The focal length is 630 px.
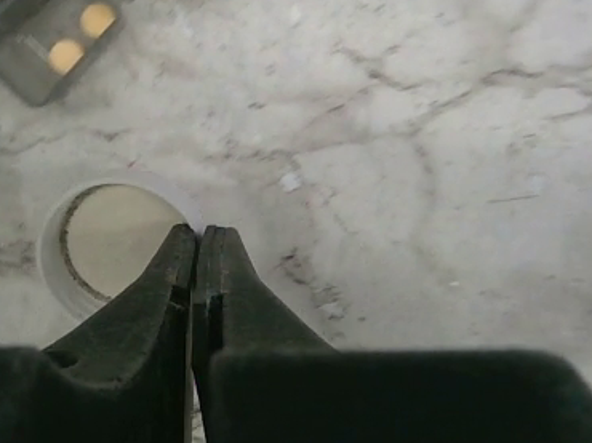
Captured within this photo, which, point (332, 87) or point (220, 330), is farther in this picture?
point (332, 87)

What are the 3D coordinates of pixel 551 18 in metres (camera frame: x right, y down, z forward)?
(0.082, -0.066, 0.207)

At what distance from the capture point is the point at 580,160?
21.8 centimetres

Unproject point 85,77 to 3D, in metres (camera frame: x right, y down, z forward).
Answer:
(-0.066, -0.045, 0.190)

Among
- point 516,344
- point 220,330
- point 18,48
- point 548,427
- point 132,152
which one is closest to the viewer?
point 548,427

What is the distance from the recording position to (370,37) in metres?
0.200

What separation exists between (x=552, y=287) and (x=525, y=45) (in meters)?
0.082

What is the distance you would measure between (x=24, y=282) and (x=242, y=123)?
88 millimetres

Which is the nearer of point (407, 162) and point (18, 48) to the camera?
point (18, 48)

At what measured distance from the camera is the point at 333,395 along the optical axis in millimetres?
34

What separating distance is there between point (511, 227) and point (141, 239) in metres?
0.123

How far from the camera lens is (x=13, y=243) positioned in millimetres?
198

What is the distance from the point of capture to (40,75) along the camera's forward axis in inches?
6.83

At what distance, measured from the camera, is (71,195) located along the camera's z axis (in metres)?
0.196

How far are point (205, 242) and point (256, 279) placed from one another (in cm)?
2.5

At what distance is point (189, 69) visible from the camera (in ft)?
0.638

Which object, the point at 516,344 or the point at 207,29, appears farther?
the point at 516,344

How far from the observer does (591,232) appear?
0.224 metres

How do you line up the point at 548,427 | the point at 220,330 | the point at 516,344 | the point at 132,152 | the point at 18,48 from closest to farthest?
the point at 548,427
the point at 220,330
the point at 18,48
the point at 132,152
the point at 516,344

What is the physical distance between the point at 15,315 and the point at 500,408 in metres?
0.199

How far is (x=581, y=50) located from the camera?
211 millimetres

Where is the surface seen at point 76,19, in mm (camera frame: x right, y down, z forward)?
(-67, -61, 180)

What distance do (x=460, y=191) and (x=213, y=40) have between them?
0.095 m
